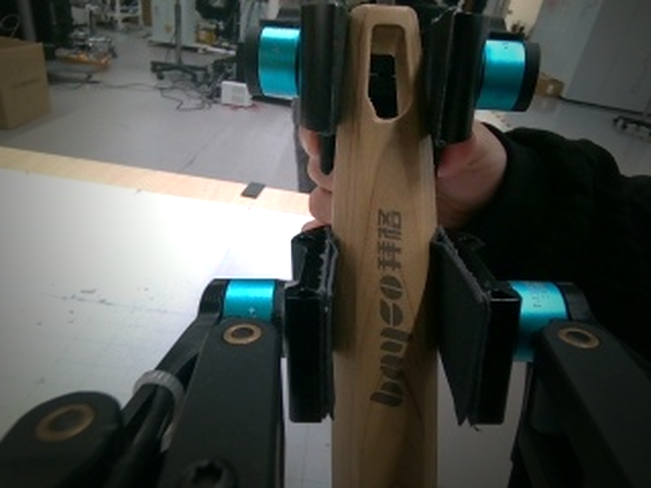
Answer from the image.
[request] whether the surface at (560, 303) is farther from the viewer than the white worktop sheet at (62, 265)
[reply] no
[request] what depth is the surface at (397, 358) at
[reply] ~8.5 cm
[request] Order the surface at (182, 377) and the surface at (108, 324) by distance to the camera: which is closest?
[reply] the surface at (182, 377)
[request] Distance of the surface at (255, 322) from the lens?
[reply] ~7.3 cm
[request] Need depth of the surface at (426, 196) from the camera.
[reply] ~8.7 cm
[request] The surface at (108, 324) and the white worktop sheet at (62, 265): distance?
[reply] ~9.3 cm
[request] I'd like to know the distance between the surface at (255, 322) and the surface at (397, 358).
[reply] ~3.0 cm
